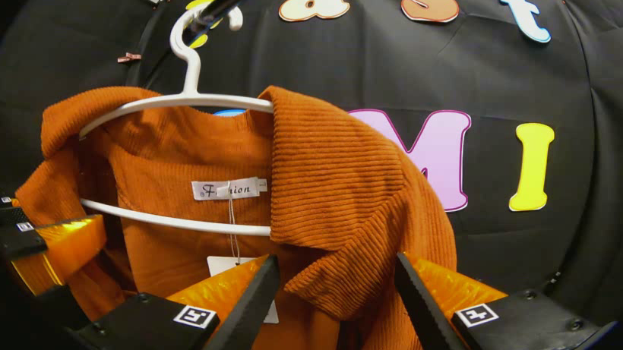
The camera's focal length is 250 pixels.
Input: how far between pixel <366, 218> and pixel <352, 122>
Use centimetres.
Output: The distance is about 6.8 cm.
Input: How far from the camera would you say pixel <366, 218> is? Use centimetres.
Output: It's 14.4 cm away.
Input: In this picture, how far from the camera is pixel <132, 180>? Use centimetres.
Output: It's roughly 15.3 cm from the lens.
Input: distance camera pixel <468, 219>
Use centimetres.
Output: Roughly 54.4 cm from the viewpoint.
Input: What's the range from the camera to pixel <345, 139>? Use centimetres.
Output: 14.1 cm or so.
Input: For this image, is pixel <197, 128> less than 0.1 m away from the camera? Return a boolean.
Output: False
